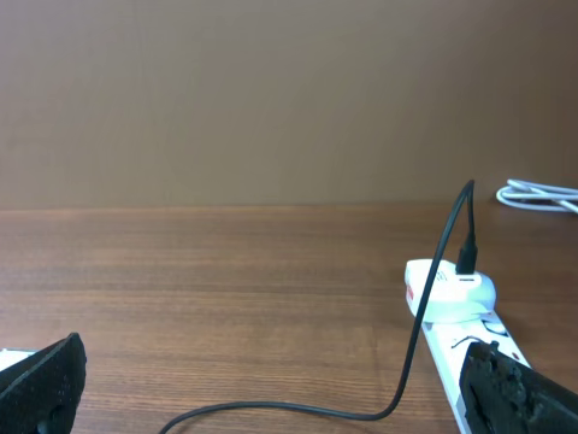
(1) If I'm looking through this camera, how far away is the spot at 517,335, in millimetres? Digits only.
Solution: 361
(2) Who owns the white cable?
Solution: Can't tell from the photo
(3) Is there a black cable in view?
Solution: Yes, a black cable is in view.
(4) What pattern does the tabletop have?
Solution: Wood grain
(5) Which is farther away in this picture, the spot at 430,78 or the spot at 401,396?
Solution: spot at 430,78
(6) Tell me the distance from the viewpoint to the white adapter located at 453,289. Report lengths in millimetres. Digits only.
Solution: 334
